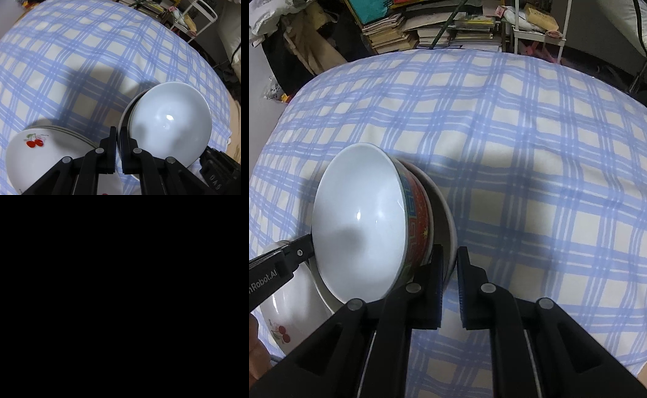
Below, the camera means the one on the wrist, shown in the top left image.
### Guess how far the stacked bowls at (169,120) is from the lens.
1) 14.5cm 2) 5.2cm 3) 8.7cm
1)

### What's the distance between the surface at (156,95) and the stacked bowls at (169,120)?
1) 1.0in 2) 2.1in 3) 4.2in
2)

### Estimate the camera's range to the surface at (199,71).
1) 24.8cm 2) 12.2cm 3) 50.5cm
1)

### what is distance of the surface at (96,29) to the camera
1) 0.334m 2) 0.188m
2)

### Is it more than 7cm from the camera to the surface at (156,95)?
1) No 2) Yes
2)

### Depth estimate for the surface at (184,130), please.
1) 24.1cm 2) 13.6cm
2)

